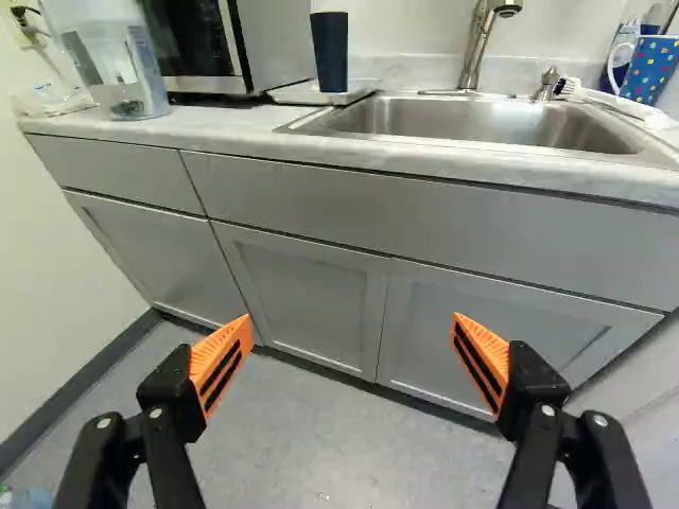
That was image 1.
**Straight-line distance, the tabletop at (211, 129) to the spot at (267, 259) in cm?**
30.2

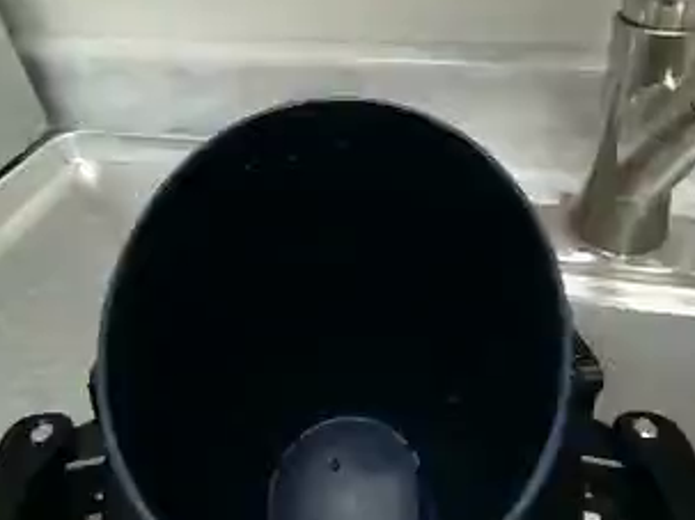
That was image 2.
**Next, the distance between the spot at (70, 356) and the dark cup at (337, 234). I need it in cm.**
28.7

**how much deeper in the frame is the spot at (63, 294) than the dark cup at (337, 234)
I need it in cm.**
25.6

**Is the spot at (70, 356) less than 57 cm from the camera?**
yes

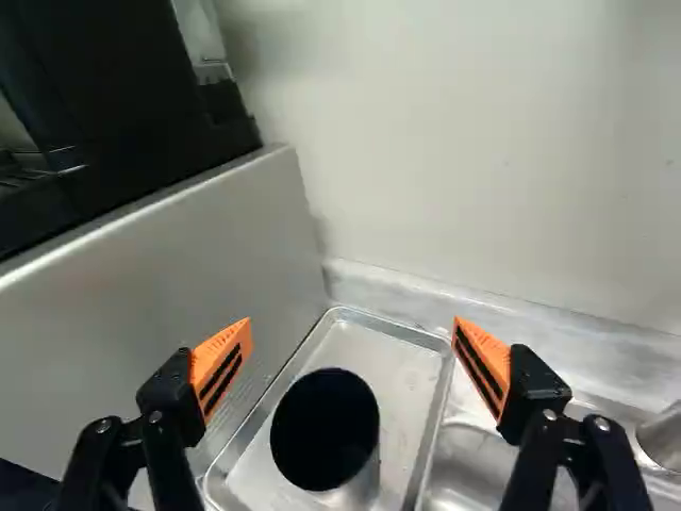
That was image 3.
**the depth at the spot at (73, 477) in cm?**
8.2

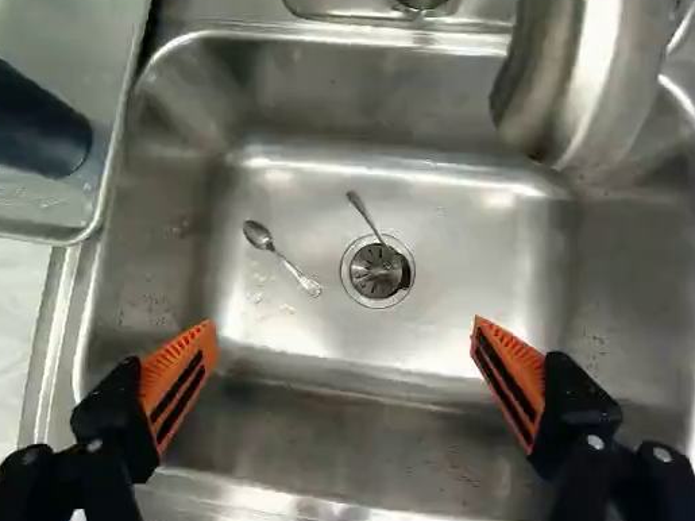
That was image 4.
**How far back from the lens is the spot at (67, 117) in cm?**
26.9

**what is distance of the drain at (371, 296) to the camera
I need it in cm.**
50.4

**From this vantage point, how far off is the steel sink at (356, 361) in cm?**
49.6

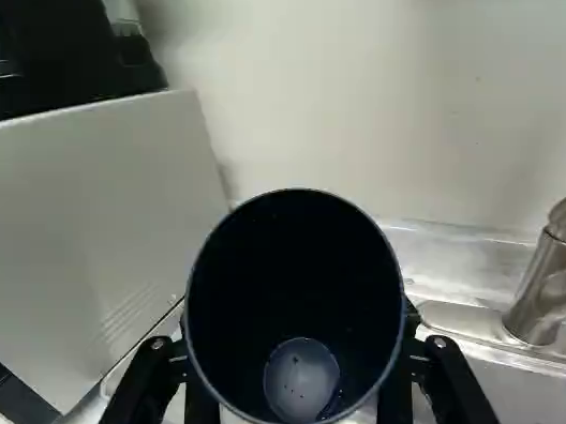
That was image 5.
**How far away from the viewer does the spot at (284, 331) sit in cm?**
18.1

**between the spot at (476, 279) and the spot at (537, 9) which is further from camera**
spot at (476, 279)

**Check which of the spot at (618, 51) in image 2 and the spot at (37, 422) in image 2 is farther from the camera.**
spot at (618, 51) in image 2

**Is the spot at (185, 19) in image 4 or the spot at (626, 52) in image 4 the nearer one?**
spot at (626, 52) in image 4

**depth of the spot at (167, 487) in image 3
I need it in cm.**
8.1

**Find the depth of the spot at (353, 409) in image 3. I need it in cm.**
25.5

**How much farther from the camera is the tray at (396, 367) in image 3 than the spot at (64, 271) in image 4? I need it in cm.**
11.6

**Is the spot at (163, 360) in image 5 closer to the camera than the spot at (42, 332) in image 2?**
yes

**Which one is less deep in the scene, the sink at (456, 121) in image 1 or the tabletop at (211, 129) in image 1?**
tabletop

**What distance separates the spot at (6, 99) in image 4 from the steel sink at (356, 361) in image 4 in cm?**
46.7

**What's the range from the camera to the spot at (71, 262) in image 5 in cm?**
27.8

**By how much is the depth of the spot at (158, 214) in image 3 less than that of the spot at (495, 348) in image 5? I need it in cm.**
9.9

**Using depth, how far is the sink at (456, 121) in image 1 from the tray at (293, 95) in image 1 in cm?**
45.7

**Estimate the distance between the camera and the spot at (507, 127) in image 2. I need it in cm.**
41.9

